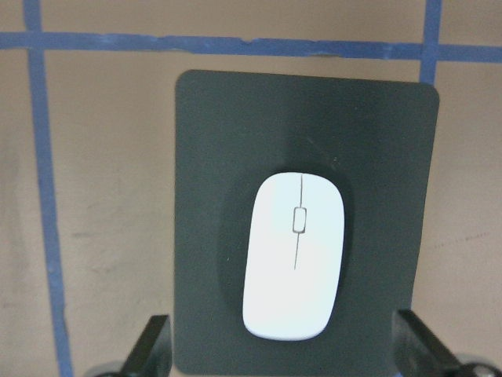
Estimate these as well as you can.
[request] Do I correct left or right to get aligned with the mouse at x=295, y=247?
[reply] right
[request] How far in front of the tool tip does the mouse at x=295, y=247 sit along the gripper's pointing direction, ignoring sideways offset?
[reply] 6.0cm
